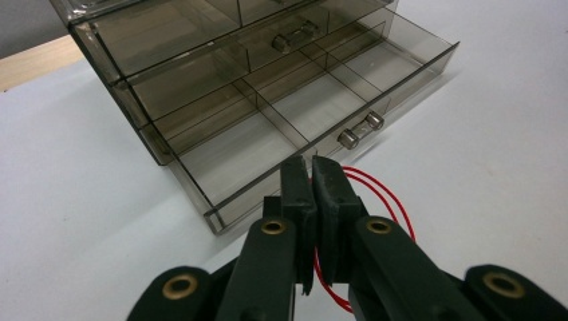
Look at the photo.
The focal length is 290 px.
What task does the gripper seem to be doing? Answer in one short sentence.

It seems to be opening or closing a drawer of a see-through plastic organizer.

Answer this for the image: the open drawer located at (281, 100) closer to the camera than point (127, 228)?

no

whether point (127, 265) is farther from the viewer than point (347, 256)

yes

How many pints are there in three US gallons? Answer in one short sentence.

There are 24 pints in three US gallons.

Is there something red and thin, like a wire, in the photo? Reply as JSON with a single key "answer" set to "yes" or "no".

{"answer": "yes"}

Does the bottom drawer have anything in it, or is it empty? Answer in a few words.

It looks empty.

